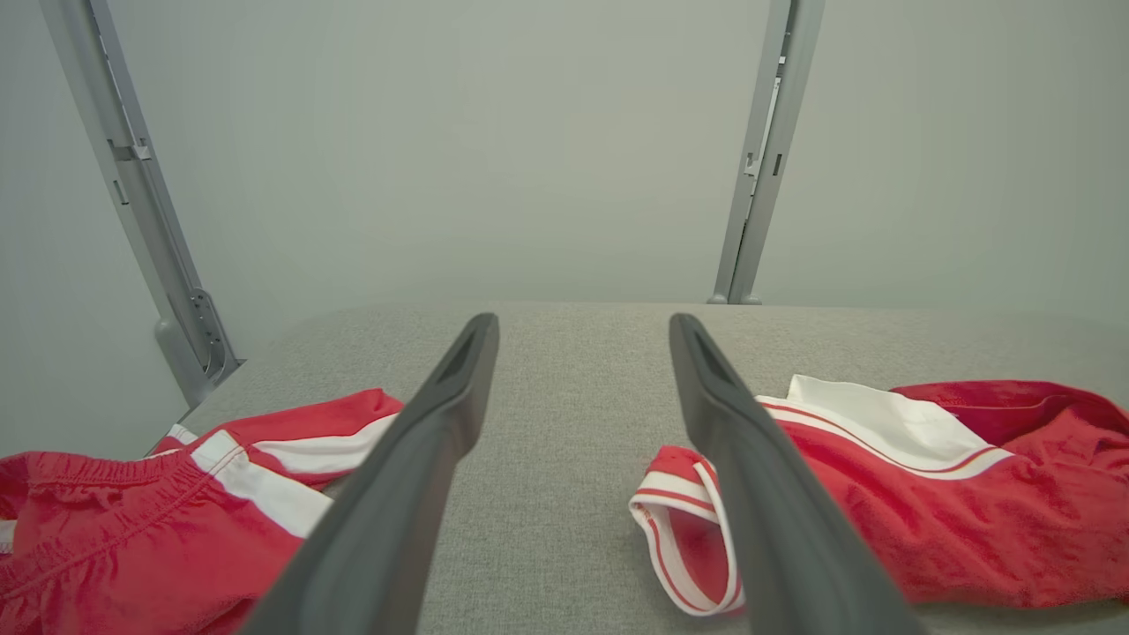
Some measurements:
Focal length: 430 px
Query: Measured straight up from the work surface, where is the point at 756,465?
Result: 17.9 cm
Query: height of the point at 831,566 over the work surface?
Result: 18.0 cm
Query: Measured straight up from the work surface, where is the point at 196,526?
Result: 3.6 cm
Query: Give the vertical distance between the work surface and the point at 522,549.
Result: 0.0 cm
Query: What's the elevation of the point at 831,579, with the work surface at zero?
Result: 18.0 cm
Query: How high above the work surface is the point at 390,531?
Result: 17.6 cm
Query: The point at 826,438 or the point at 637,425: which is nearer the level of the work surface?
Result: the point at 637,425
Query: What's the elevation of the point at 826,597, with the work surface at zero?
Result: 17.9 cm
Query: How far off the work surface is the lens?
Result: 23.4 cm
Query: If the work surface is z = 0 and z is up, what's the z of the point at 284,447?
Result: 2.4 cm
